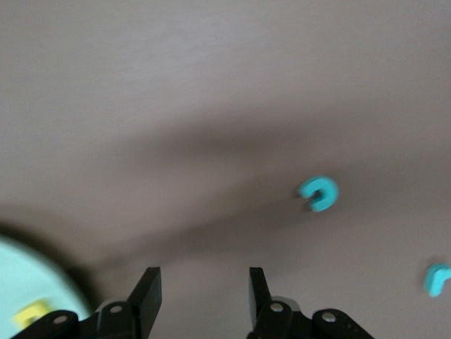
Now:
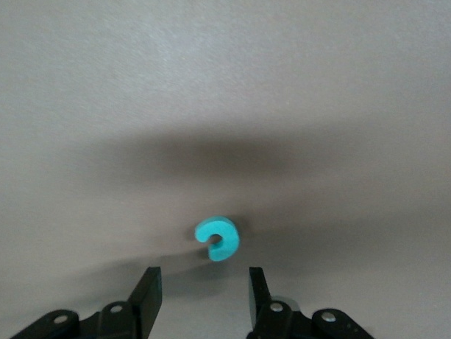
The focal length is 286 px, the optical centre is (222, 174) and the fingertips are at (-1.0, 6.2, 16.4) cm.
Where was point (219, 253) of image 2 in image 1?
[321, 205]
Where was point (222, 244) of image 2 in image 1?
[324, 197]
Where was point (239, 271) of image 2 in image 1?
[336, 218]
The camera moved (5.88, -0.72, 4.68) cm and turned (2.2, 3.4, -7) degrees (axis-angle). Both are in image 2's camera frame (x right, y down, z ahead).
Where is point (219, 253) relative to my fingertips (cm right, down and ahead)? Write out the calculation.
Match in image 1: (321, 205)
Lens distortion: small
With the camera's turn undone = (321, 205) rotated by (-2.2, -3.4, 7) degrees = (298, 226)
Parallax in x = 298 - 219 = 79 px
Pixels from centre = 298 - 222 = 76 px
Depth = (focal length * move right - pixels from centre * move ahead) / parallax = (286 * 5.88 - 76 * 4.68) / 79 = (1681.68 - 355.68) / 79 = 1326 / 79 = 16.8 cm
Right of the camera = (x - centre x) * depth / focal length = (219 - 222) * 16.8 / 286 = -0.2 cm
Down from the camera = (y - centre y) * depth / focal length = (253 - 174) * 16.8 / 286 = 4.6 cm
Offset = (right, down, depth) - fingertips = (-0.2, 4.6, 16.8) - (-1.0, 6.2, 16.4) = (0.8, -1.6, 0.4) cm
Between the fingers? maybe
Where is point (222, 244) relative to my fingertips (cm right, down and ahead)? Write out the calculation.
Match in image 1: (324, 197)
Lens distortion: small
With the camera's turn undone = (324, 197) rotated by (-2.2, -3.4, 7) degrees = (302, 219)
Parallax in x = 302 - 222 = 80 px
Pixels from centre = 302 - 222 = 80 px
Depth = (focal length * move right - pixels from centre * move ahead) / parallax = (286 * 5.88 - 80 * 4.68) / 80 = (1681.68 - 374.4) / 80 = 1307.28 / 80 = 16.3 cm
Right of the camera = (x - centre x) * depth / focal length = (222 - 222) * 16.3 / 286 = 0.0 cm
Down from the camera = (y - centre y) * depth / focal length = (244 - 174) * 16.3 / 286 = 4.0 cm
Offset = (right, down, depth) - fingertips = (0.0, 4.0, 16.3) - (-1.0, 6.2, 16.4) = (1.0, -2.2, -0.1) cm
Between the fingers? no
